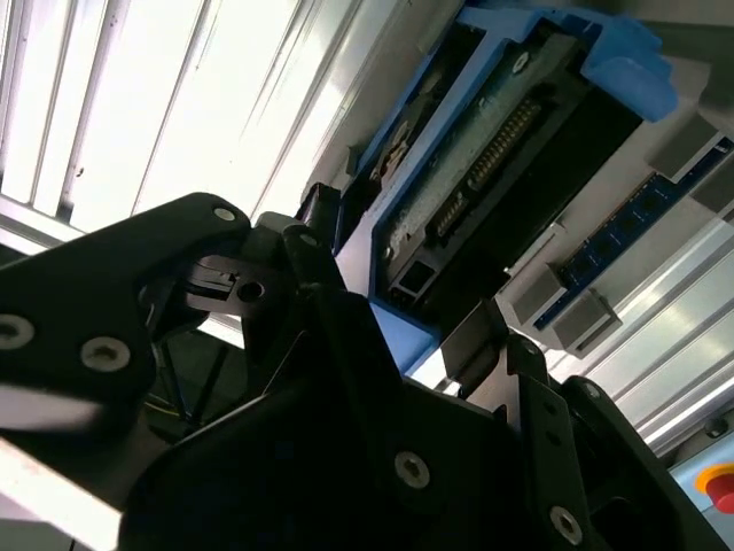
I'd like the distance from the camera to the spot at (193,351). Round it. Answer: approximately 135 cm
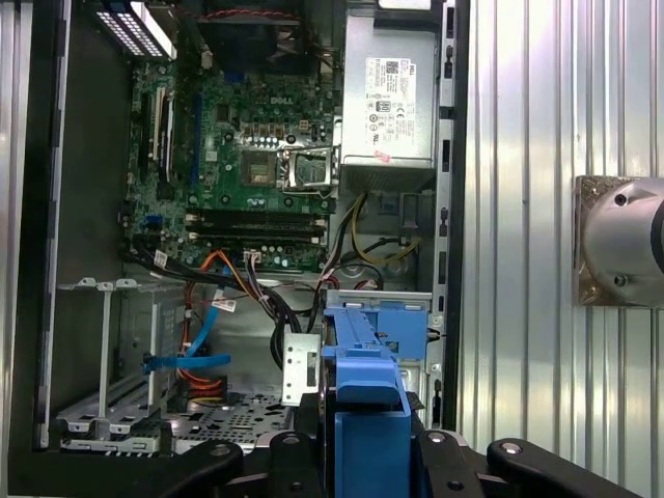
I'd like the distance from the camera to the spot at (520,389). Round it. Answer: approximately 50 cm
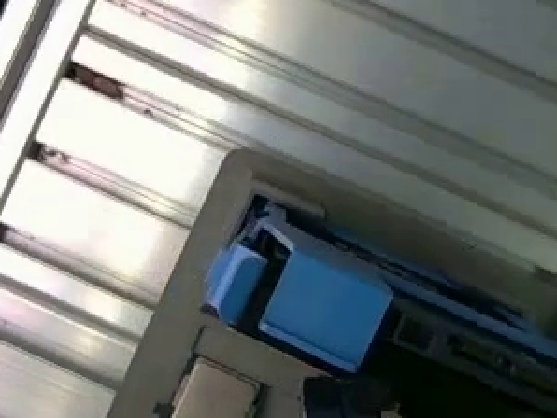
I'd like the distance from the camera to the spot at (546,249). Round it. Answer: approximately 34 cm
